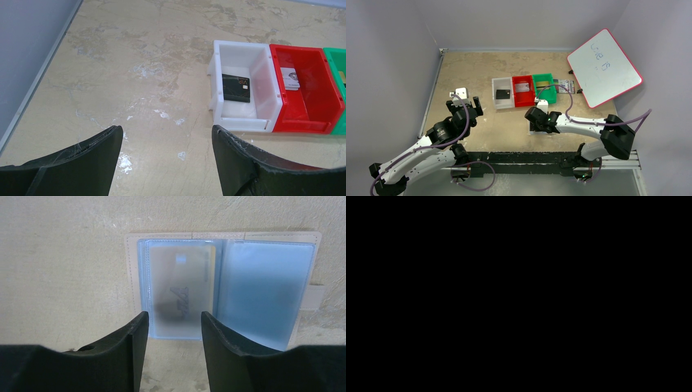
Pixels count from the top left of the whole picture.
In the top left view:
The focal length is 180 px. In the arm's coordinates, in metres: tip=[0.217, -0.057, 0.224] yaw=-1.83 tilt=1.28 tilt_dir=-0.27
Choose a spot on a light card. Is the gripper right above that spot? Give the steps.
Light card: pixel (290, 78)
Where the gripper would land: (165, 160)
Offset right in the image ≈ 0.296 m
Offset up in the image ≈ 0.188 m
Image right, in the arm's axes = (cos(yaw), sin(yaw)) = (cos(-1.83), sin(-1.83)) = (-0.256, -0.967)
Image up, in the arm's axes = (-sin(yaw), cos(yaw)) = (0.967, -0.256)
Move = offset right · image right + offset up · image up = 0.296 · (-0.256, -0.967) + 0.188 · (0.967, -0.256) = (0.106, -0.334) m
New position = tip + move = (0.217, -0.057) + (0.106, -0.334) = (0.323, -0.391) m
Distance to move = √(0.106² + (-0.334)²) = 0.350 m
Lined up (within 0.02 m)? 0.350 ≥ 0.02, so no
